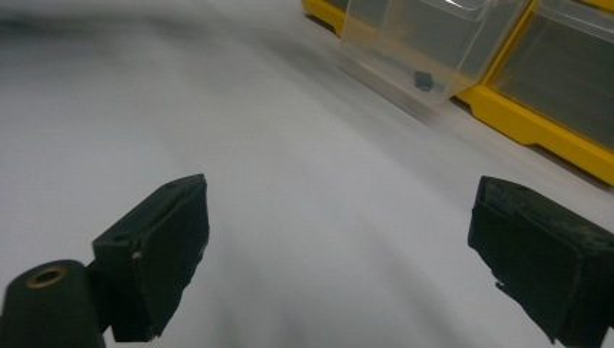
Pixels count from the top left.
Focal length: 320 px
The distance from the camera to the spot at [99, 109] is 21.9 centimeters.
The straight-line distance between the spot at [19, 23] and the spot at [99, 109] is 15.9 centimeters.
The distance between the lens and the spot at [19, 23] is 28.3 centimeters.
